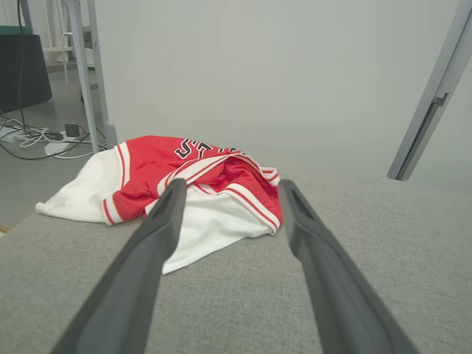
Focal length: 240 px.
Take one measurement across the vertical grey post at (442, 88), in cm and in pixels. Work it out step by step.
True span ≈ 7.1 cm
Opposite edges: (427, 82), (452, 93)
Apparent span = √((452 - 427)² + (93 - 82)²) = 27 px
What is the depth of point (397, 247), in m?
0.274
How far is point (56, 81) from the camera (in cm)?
243.4
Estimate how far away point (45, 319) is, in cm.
18.5
